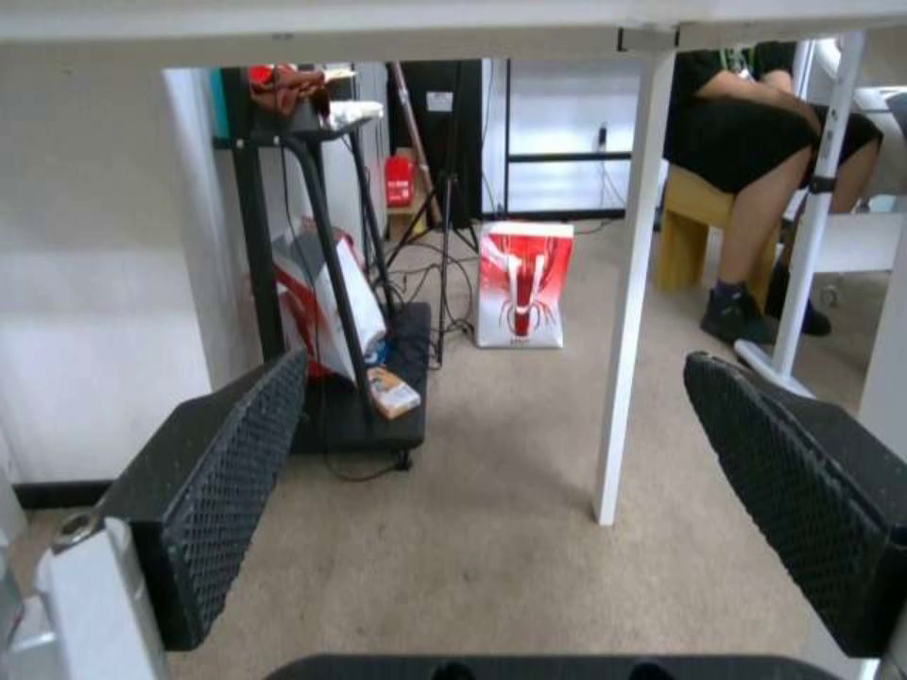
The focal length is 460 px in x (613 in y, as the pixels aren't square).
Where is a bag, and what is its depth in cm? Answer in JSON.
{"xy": [524, 263], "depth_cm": 148.6}
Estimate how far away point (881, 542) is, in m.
0.068
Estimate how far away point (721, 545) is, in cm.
89.3
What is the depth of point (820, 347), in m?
1.560
